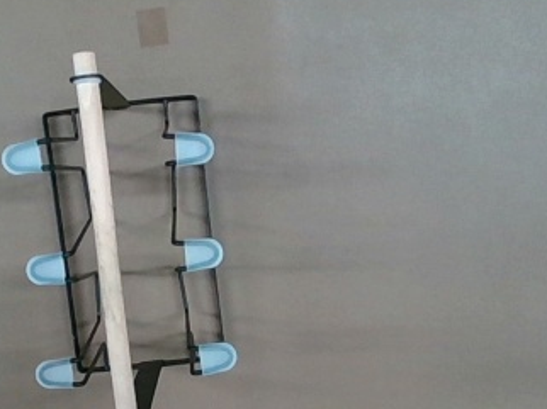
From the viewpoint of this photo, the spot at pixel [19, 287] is 0.55 m away.
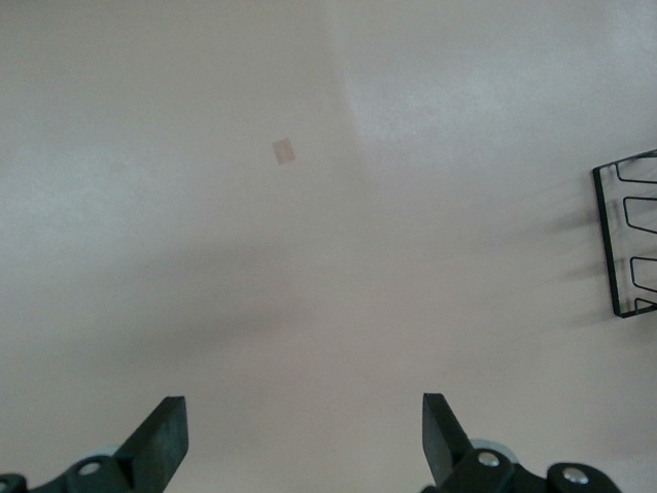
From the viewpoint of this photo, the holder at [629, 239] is 0.56 m away.
